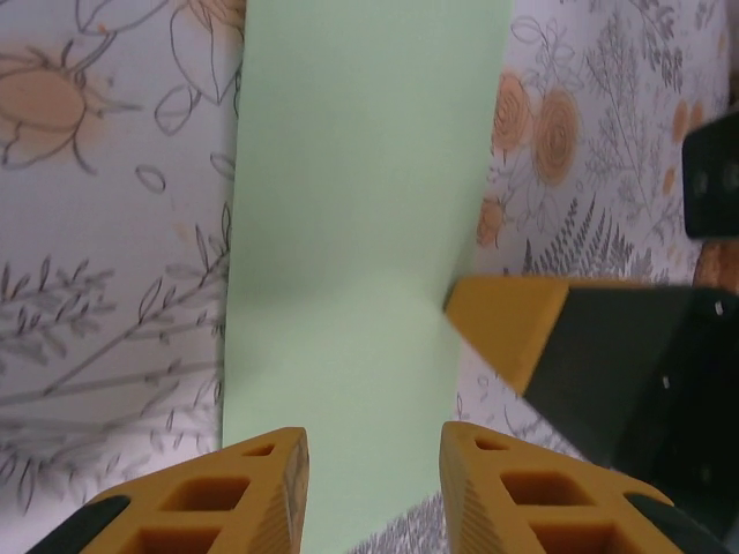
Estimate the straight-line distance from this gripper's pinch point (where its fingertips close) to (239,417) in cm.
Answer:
3.9

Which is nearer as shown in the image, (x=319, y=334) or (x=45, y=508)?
(x=45, y=508)

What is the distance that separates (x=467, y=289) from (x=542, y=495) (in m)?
0.09

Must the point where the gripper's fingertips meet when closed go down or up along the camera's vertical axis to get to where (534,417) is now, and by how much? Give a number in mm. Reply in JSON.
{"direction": "down", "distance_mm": 38}

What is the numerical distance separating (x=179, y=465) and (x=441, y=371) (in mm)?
113

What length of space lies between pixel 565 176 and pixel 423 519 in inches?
6.33

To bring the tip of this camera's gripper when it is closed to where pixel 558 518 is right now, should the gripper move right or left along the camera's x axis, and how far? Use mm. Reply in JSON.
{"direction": "right", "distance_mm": 23}

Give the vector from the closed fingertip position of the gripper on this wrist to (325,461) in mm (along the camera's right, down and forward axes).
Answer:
(-14, 21, 44)

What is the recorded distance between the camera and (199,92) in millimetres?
91

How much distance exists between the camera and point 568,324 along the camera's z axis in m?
0.13

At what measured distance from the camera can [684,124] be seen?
1.021 ft

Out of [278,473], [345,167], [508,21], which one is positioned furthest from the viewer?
[508,21]

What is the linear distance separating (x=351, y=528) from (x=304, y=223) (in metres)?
0.11

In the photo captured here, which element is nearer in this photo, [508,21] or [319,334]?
[319,334]

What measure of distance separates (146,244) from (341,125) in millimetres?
56

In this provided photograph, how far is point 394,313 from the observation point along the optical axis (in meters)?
0.14

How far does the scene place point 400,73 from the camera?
0.414 ft

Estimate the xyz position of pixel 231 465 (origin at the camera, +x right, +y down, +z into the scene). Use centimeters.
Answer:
(-2.1, 3.0, 7.3)

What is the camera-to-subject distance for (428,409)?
16.9 centimetres

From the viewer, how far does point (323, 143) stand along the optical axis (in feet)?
0.37

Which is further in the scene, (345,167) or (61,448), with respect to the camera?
(345,167)

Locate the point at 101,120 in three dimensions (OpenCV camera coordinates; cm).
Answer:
(-4.7, -2.8, 8.1)

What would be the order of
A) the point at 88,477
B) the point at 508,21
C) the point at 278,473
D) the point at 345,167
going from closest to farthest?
the point at 278,473, the point at 88,477, the point at 345,167, the point at 508,21

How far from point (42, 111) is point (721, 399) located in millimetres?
171

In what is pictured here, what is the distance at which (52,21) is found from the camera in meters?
0.07

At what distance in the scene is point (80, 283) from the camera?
8.4 centimetres

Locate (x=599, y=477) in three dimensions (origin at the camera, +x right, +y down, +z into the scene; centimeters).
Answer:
(3.5, 3.0, 6.7)
